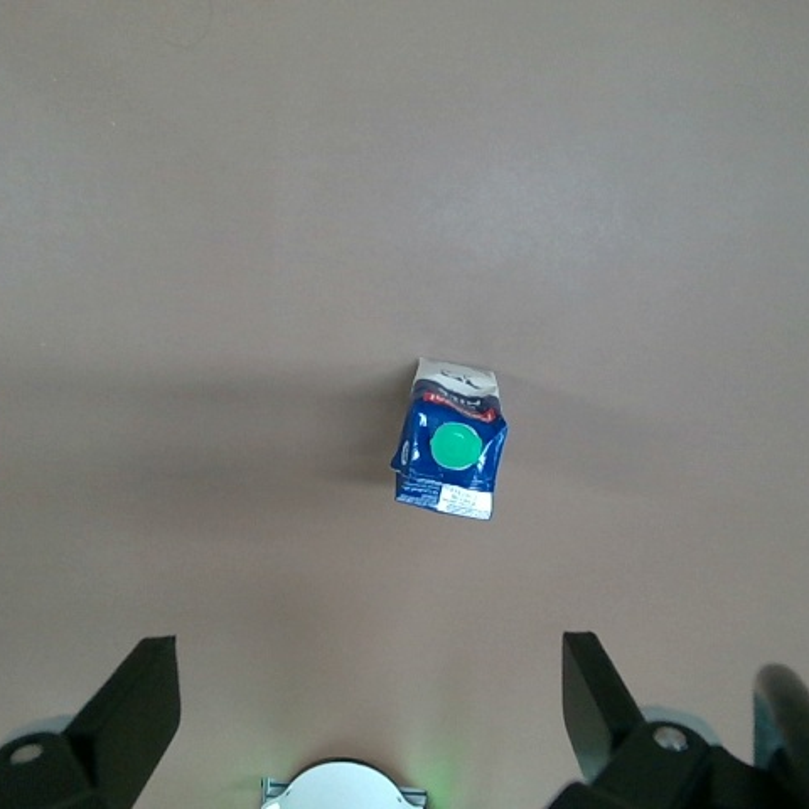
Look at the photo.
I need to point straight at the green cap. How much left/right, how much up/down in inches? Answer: 1.7 inches right, 0.1 inches up.
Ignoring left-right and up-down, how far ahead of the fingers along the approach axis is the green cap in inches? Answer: 11.3 inches.
